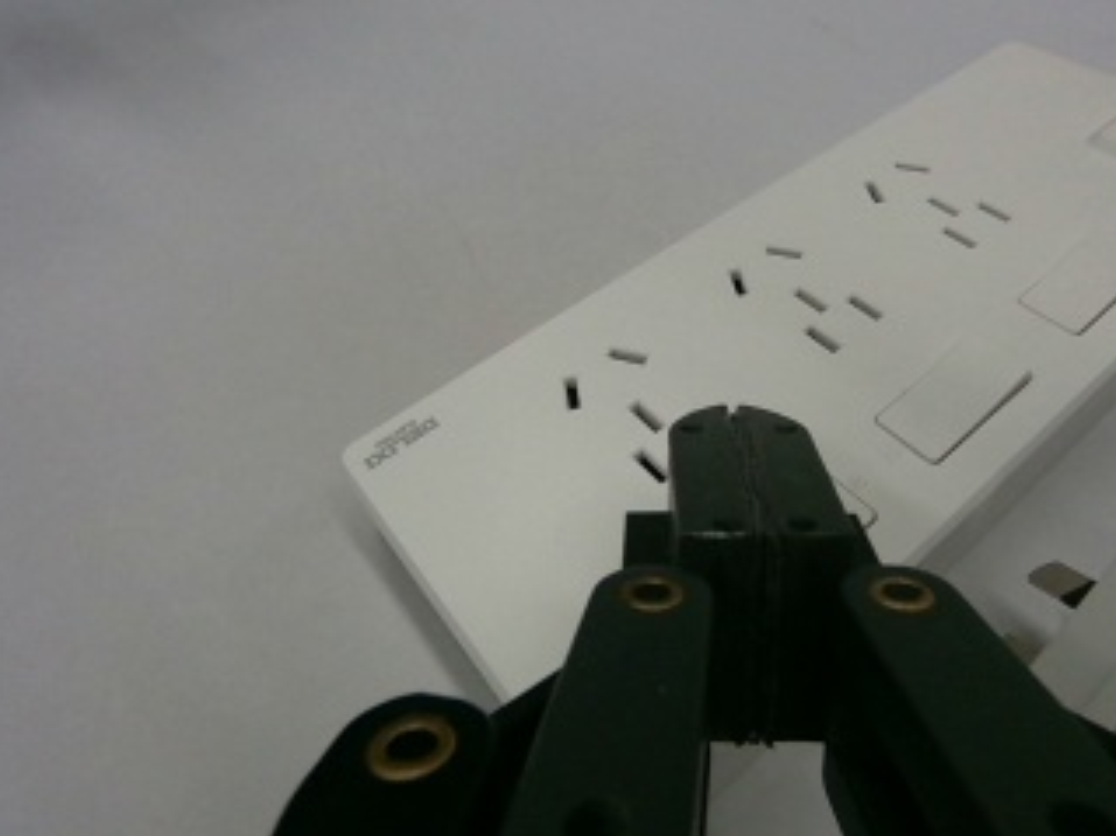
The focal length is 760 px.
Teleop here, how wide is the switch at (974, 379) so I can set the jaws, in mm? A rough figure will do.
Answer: 13 mm
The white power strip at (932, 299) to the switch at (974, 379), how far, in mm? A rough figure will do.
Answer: 22 mm
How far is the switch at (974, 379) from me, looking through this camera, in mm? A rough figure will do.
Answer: 139 mm
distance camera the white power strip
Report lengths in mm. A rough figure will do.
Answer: 153 mm
